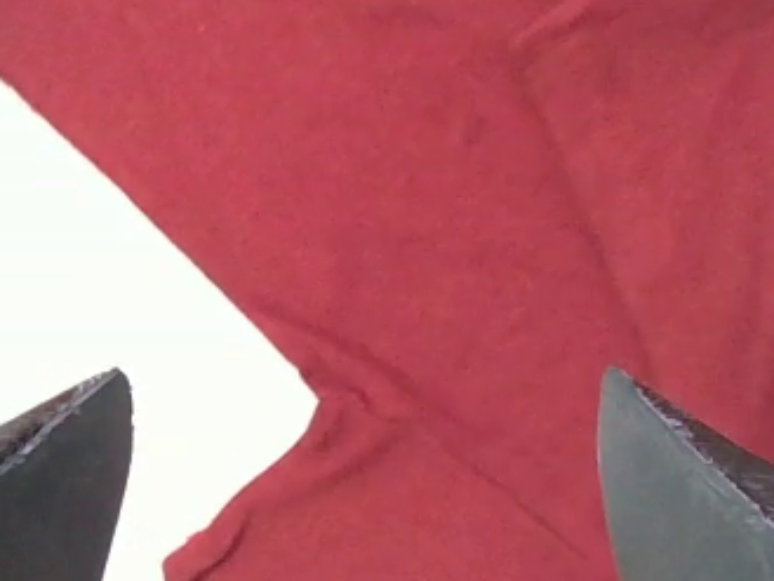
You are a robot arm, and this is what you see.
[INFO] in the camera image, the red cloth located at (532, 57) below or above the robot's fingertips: Above
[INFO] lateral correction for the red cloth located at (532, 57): Right: 50 mm
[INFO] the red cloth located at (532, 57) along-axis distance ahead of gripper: 170 mm
